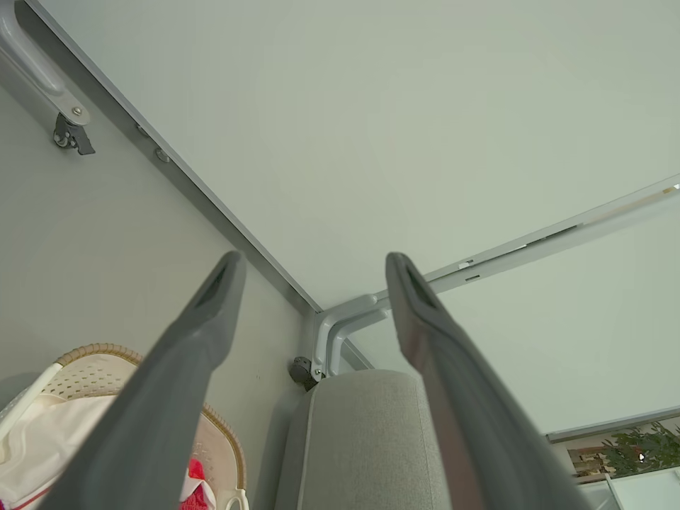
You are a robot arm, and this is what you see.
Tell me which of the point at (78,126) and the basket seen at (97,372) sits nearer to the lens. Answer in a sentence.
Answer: Of the point at (78,126) and the basket seen at (97,372), the shallower in depth is the basket seen at (97,372).
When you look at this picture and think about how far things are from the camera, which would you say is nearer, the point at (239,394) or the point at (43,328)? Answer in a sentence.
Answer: Of the point at (43,328) and the point at (239,394), the one nearer the lens is the point at (43,328).
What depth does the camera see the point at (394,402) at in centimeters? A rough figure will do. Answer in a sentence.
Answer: The range from the camera to the point at (394,402) is 65 centimetres.
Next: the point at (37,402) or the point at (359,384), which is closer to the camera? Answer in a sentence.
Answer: Of the point at (37,402) and the point at (359,384), the shallower in depth is the point at (37,402).
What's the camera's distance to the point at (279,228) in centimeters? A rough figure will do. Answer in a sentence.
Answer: Looking through the camera, the point at (279,228) is about 81 centimetres away.
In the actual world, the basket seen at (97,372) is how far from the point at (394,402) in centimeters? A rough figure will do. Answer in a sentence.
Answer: distance from the basket seen at (97,372) to the point at (394,402) is roughly 48 centimetres
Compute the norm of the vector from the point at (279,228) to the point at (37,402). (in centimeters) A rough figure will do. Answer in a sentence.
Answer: The Euclidean distance from the point at (279,228) to the point at (37,402) measures 54 centimetres.
